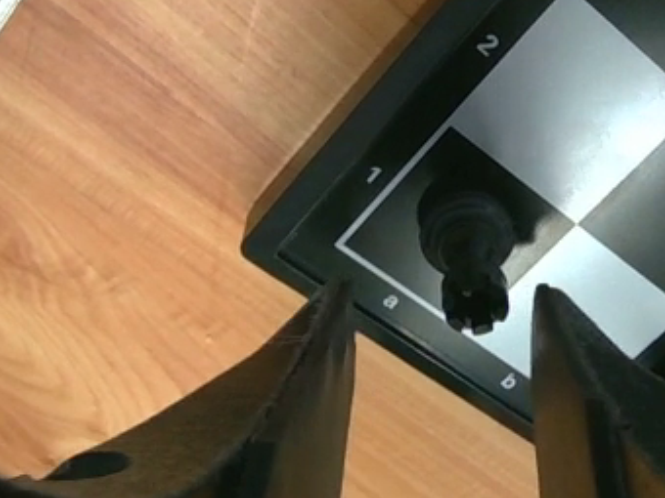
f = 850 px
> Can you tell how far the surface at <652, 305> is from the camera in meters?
0.164 meters
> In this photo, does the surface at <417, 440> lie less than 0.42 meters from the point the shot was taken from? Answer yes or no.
yes
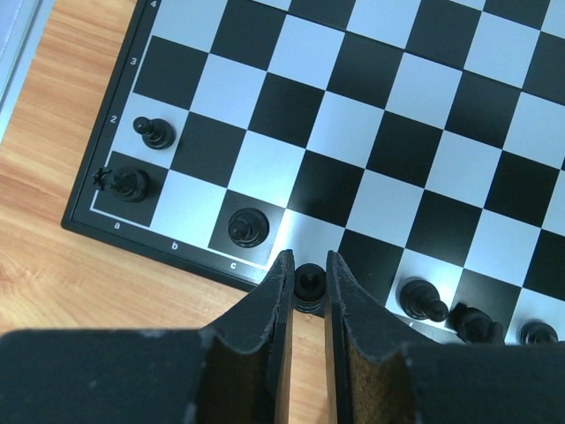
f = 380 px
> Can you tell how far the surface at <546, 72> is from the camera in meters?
0.183 meters
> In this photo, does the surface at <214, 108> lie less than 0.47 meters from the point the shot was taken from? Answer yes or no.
yes
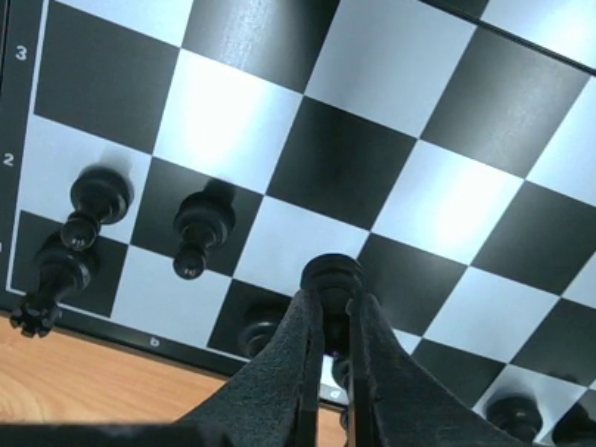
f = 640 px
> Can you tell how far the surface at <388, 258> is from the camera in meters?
0.186 meters
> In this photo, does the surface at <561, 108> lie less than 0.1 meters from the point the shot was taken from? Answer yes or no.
no
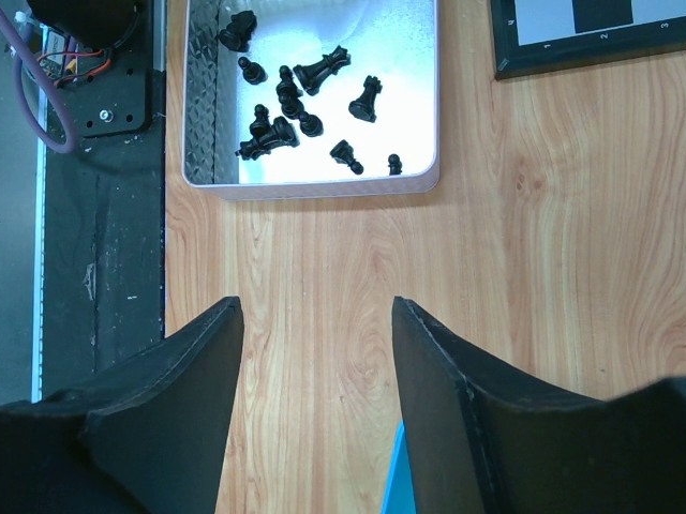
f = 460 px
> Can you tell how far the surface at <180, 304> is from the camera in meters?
0.360 meters
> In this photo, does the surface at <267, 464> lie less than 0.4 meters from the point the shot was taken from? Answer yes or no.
yes
